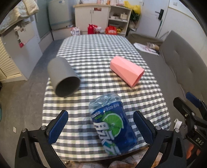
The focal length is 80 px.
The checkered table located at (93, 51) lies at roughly 12 inches from the camera.
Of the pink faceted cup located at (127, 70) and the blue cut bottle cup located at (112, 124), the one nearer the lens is the blue cut bottle cup.
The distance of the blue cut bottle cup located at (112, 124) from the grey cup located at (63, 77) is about 5 inches.
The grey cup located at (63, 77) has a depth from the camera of 6 inches.
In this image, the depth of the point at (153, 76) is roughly 11 inches.
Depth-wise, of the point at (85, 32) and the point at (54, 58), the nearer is the point at (54, 58).
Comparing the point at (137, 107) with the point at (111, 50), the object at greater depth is the point at (111, 50).
